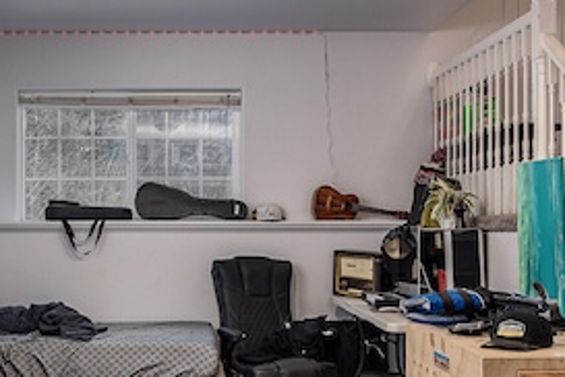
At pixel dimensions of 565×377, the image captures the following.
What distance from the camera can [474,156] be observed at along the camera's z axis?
4718 mm

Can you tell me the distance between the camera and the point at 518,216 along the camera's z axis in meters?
3.70

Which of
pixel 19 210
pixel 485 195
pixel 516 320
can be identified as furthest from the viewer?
pixel 19 210

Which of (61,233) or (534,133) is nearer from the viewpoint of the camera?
(534,133)

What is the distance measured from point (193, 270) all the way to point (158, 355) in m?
1.15

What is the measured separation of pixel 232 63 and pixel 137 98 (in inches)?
27.4

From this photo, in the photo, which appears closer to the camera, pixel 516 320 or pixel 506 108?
pixel 516 320

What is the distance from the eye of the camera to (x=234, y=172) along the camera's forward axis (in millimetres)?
5511

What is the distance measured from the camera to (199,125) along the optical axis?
217 inches

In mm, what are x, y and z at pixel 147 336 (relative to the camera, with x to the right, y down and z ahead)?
(-778, 854, 4483)

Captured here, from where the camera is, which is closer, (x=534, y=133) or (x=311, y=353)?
(x=534, y=133)

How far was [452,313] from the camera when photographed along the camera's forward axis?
125 inches

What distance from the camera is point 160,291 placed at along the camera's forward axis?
17.2ft

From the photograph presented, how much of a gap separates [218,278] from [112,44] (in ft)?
5.75

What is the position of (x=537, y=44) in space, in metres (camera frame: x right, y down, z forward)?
(1.14, -0.65, 3.75)

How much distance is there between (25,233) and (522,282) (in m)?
3.20

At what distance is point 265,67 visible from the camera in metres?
5.48

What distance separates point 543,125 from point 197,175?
8.35 feet

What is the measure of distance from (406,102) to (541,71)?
6.24 feet

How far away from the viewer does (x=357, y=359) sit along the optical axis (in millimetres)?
4998

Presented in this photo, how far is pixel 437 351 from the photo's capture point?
2905 mm

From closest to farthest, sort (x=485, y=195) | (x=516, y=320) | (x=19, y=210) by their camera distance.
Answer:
1. (x=516, y=320)
2. (x=485, y=195)
3. (x=19, y=210)

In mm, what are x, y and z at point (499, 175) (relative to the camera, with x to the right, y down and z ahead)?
(1123, -65, 4280)
